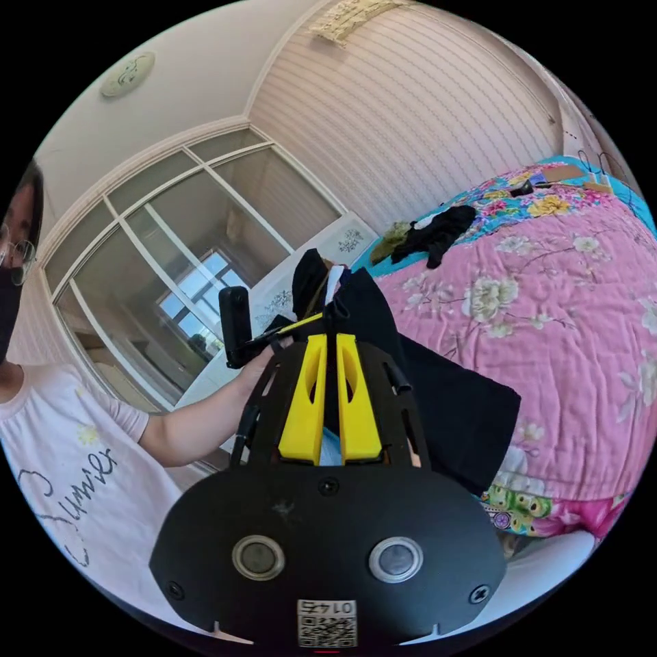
From where the picture was taken, the spot at pixel (388, 248) is about 46.9 inches away.
As the crow flies, the spot at pixel (379, 382) to the spot at pixel (341, 201) is 81.7 inches.
Along the camera's viewing axis, the spot at pixel (419, 306) is 22.7 inches out.
Between the spot at pixel (379, 382) and the spot at pixel (209, 484), the object deeper in the scene is the spot at pixel (379, 382).
The spot at pixel (410, 311) has a depth from the camera of 23.4 inches.
As the crow flies, the spot at pixel (419, 306) to the spot at pixel (410, 311) is 1.4 inches.
Along the camera's viewing axis, the spot at pixel (363, 195) is 59.8 inches out.
From the viewpoint of this photo, the spot at pixel (341, 201) is 65.5 inches away.
